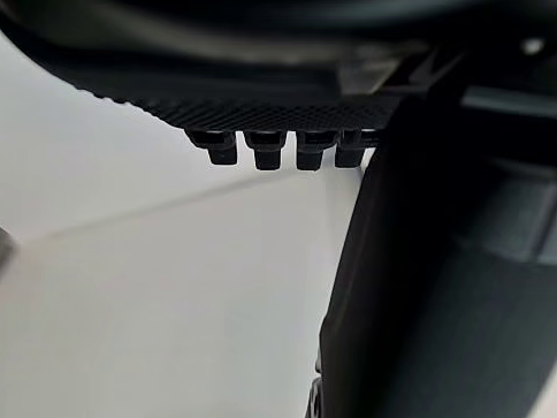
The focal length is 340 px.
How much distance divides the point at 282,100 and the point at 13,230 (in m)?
0.727

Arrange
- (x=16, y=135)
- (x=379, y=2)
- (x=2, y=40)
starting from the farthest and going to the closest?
1. (x=16, y=135)
2. (x=2, y=40)
3. (x=379, y=2)

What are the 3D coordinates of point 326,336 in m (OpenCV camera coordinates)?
(0.010, 0.027, 0.072)

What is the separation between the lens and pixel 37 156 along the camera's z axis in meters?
0.584

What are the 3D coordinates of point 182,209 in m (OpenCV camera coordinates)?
(-0.141, 0.000, 0.512)

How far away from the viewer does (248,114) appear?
0.237 feet

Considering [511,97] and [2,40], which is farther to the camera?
[2,40]

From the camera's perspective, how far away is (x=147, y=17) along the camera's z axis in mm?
48

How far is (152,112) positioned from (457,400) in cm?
7.9

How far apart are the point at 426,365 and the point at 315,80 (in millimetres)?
48

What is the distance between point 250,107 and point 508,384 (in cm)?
6.3

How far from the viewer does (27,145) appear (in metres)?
0.570

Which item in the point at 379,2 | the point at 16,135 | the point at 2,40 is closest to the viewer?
the point at 379,2

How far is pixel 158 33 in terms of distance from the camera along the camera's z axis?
0.050 meters

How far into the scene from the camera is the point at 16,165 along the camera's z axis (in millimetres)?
600

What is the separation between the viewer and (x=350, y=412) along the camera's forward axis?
0.062 meters

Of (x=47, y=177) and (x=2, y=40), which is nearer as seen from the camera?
(x=2, y=40)

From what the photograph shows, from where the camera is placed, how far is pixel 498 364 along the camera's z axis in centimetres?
5.1

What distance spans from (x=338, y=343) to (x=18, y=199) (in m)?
0.785

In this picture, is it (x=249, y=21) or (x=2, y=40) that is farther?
(x=2, y=40)

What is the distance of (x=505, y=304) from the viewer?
0.158ft

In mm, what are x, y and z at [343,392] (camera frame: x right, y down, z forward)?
(12, 34, 63)
